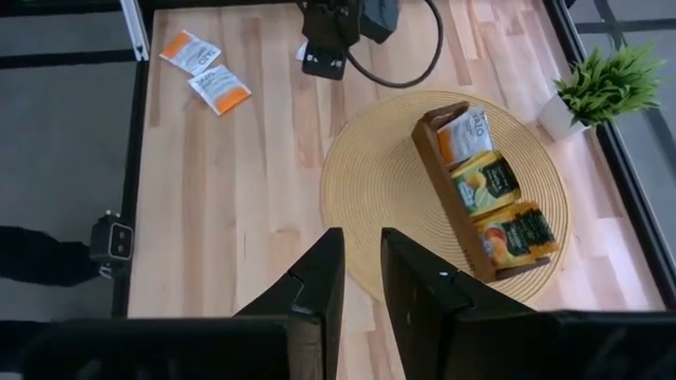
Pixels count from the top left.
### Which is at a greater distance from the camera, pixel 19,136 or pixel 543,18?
pixel 19,136

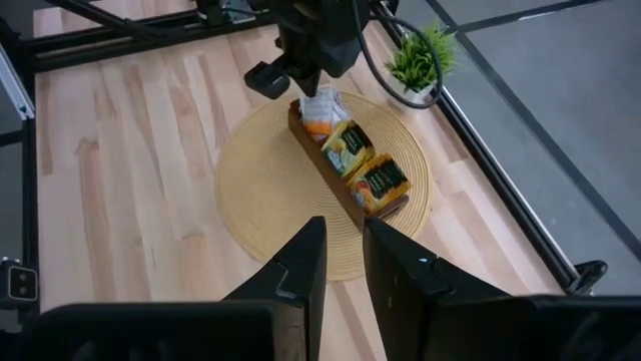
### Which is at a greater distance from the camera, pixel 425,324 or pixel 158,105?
pixel 158,105

